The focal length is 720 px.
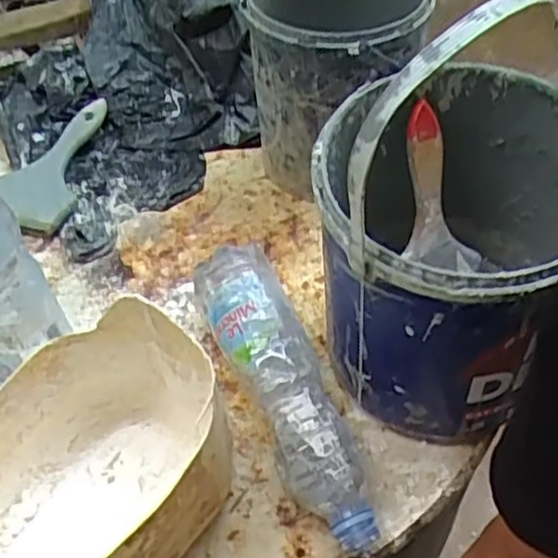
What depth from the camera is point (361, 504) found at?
469mm

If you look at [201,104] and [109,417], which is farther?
[201,104]

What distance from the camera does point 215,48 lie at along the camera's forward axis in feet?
2.578

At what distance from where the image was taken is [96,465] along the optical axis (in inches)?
20.36

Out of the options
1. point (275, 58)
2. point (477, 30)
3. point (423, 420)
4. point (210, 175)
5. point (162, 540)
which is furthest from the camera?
point (210, 175)

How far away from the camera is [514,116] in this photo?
0.490 m

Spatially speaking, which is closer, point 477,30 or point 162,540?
point 477,30

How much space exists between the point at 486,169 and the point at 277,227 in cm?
20.1

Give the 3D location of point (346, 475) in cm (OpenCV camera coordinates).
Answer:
(4.5, 12.9, 46.6)

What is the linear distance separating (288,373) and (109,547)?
0.169 metres

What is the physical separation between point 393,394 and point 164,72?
1.561ft

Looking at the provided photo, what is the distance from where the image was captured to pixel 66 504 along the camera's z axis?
50.1 cm

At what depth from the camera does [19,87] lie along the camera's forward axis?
30.16 inches

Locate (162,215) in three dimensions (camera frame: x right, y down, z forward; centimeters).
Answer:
(-10.6, -5.8, 67.2)

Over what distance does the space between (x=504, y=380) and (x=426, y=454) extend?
0.327 feet

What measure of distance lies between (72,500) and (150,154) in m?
0.366

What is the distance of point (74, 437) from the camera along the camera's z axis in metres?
0.529

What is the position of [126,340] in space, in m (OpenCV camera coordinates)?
(-0.101, 0.041, 0.481)

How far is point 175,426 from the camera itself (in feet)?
1.735

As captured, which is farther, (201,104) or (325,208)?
(201,104)

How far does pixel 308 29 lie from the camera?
22.00 inches

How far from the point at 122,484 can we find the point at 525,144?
37.0cm

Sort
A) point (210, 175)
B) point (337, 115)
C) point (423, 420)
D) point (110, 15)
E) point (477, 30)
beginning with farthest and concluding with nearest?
point (110, 15), point (210, 175), point (423, 420), point (337, 115), point (477, 30)
